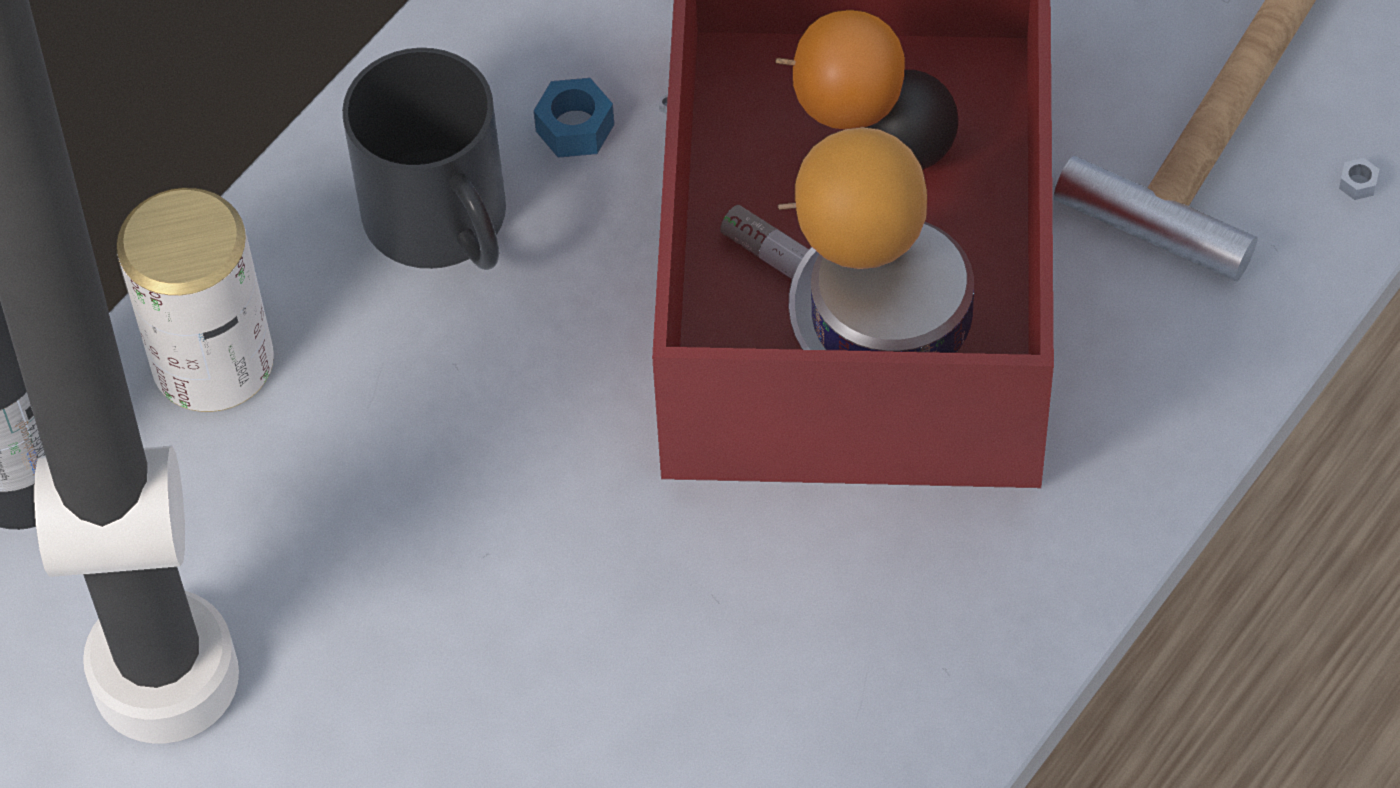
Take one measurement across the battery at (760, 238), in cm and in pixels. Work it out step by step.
Physical size ≈ 5.0 cm
Edges: (725, 216), (799, 263)
Size in pixels = √((799 - 725)² + (263 - 216)²) = 88 px
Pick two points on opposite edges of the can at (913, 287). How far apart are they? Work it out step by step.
Physical size ≈ 8.4 cm
Edges: (811, 287), (973, 287)
Size in pixels = 973 - 811 = 162 px
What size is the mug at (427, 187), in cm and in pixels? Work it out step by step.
Physical size ≈ 12.1 cm
Edges: (410, 48), (438, 267)
Size in pixels = √((438 - 410)² + (267 - 48)²) = 221 px
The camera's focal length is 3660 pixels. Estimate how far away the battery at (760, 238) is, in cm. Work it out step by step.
Depth = focal length · physical size / size in pixels = 3660 · 5.0 / 88 = 208.0 cm
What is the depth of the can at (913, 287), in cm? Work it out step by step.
Depth = focal length · physical size / size in pixels = 3660 · 8.4 / 162 = 189.8 cm
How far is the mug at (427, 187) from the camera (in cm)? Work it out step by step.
Depth = focal length · physical size / size in pixels = 3660 · 12.1 / 221 = 200.4 cm
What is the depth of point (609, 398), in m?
1.957
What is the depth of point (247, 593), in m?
1.900
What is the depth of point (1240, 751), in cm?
265.1
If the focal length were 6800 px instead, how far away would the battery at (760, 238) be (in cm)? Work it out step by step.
Depth = focal length · physical size / size in pixels = 6800 · 5.0 / 88 = 386.4 cm
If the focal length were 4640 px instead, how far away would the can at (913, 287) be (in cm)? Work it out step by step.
Depth = focal length · physical size / size in pixels = 4640 · 8.4 / 162 = 240.6 cm
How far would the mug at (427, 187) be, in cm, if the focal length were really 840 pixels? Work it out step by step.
Depth = focal length · physical size / size in pixels = 840 · 12.1 / 221 = 46.0 cm
